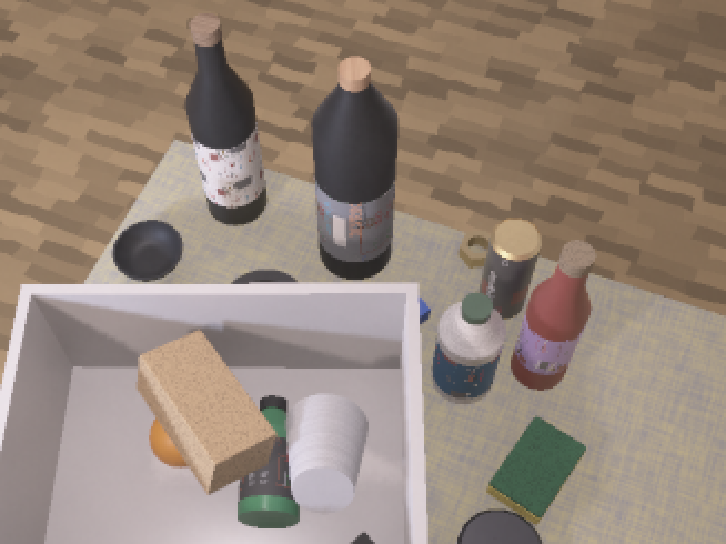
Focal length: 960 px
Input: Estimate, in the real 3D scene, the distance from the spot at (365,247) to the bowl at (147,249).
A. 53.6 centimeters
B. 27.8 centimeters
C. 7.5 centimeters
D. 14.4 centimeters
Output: B
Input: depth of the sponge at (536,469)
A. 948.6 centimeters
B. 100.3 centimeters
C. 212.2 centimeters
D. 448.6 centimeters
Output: B
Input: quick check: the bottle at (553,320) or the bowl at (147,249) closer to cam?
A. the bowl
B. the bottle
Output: B
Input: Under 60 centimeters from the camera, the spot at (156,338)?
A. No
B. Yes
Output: A
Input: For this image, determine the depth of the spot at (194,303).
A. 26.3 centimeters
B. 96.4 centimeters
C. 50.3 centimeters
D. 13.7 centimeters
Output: B
